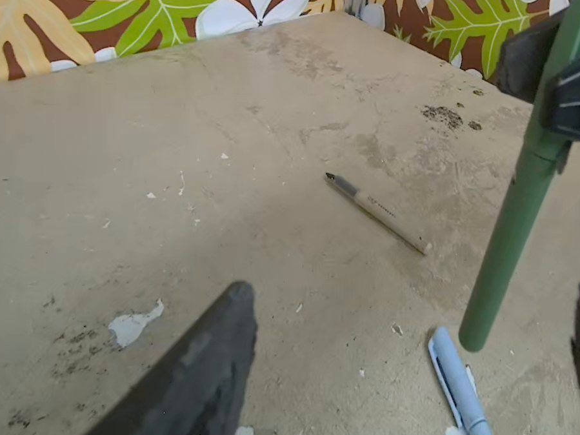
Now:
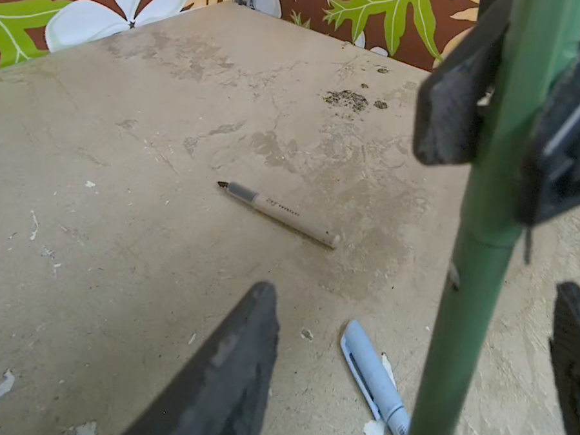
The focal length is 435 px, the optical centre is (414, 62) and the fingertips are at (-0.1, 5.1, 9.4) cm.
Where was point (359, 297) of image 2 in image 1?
[446, 307]
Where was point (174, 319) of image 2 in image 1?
[285, 288]
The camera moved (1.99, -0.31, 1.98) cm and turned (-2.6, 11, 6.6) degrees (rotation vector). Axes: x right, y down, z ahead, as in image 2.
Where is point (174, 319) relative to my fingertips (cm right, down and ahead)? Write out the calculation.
Same point in image 1: (285, 288)
Lens distortion: small
Corrected for the turn = (285, 288) rotated by (2.6, -11, -6.6) degrees = (220, 298)
Shift in x = 220 - 174 = 46 px
Pixels from centre = 220 - 414 = -194 px
Depth = (focal length · move right - pixels from centre · move ahead) / shift = (435 · 1.99 - (-194) · 1.98) / 46 = (865.65 - (-384.12)) / 46 = 1249.77 / 46 = 27.2 cm
Right of the camera ≈ -15.1 cm
Down from the camera ≈ 15.1 cm
Offset = (right, down, depth) - fingertips = (-15.1, 15.1, 27.2) - (-0.1, 5.1, 9.4) = (-15.0, 10.0, 17.8) cm
If I closed now, would that point be between the fingertips? no
